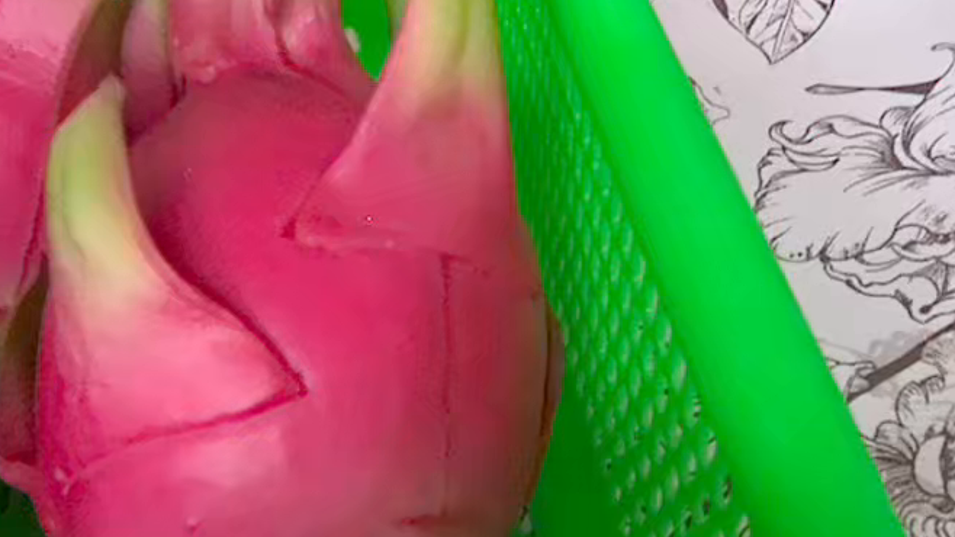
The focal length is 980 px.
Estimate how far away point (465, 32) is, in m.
0.183
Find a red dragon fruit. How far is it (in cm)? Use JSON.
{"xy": [273, 425], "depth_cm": 16.4}
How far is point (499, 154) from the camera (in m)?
0.191
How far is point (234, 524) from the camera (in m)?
0.163
